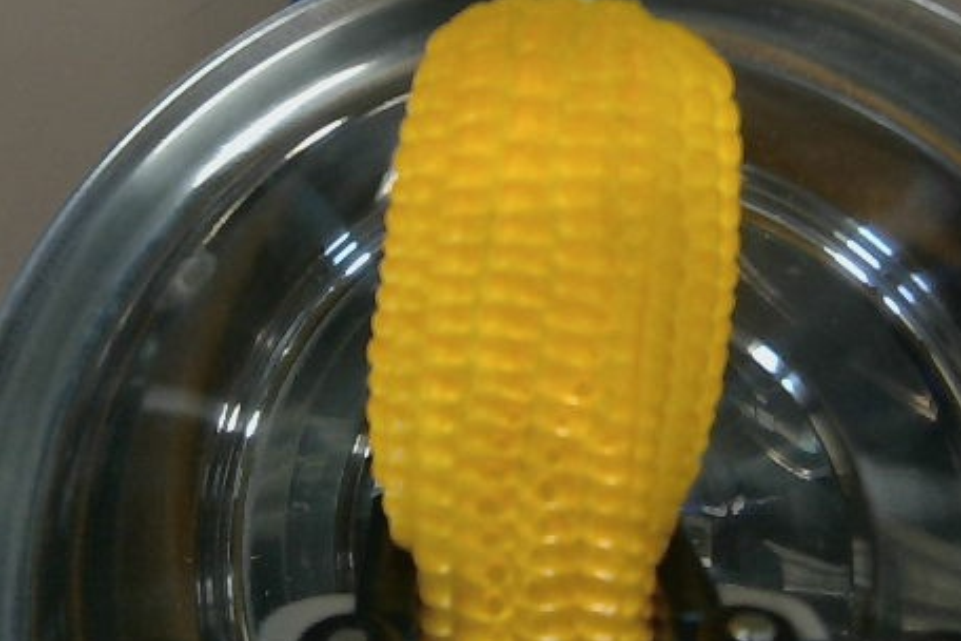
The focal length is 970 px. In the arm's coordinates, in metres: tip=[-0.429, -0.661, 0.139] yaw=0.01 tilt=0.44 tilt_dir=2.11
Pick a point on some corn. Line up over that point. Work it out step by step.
Corn: pixel (565, 218)
Going straight down, the gripper lands at: (517, 551)
Gap right in the picture ≈ 0.013 m
Gap up in the picture ≈ 0.048 m
Picture right, in the arm's axes = (cos(yaw), sin(yaw)) = (cos(0.01), sin(0.01)) = (1.000, 0.010)
Picture up, in the arm's axes = (-sin(yaw), cos(yaw)) = (-0.010, 1.000)
Move = gap right × picture right + gap up × picture up = 0.013 × (1.000, 0.010) + 0.048 × (-0.010, 1.000) = (0.013, 0.048) m
Target = tip + move = (-0.429, -0.661) + (0.013, 0.048) = (-0.416, -0.613) m
Length of the move = √(0.013² + 0.048²) = 0.050 m
Lined up before the move (within 0.02 m)? 0.050 ≥ 0.02, so no
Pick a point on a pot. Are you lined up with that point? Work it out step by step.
Pot: pixel (884, 292)
Going straight down, the gripper lands at: (517, 551)
Gap right in the picture ≈ 0.071 m
Gap up in the picture ≈ 0.049 m
Picture right, in the arm's axes = (cos(yaw), sin(yaw)) = (cos(0.01), sin(0.01)) = (1.000, 0.010)
Picture up, in the arm's axes = (-sin(yaw), cos(yaw)) = (-0.010, 1.000)
Move = gap right × picture right + gap up × picture up = 0.071 × (1.000, 0.010) + 0.049 × (-0.010, 1.000) = (0.071, 0.050) m
Target = tip + move = (-0.429, -0.661) + (0.071, 0.050) = (-0.358, -0.611) m
Length of the move = √(0.071² + 0.050²) = 0.087 m
Lined up (within 0.02 m)? 0.087 ≥ 0.02, so no
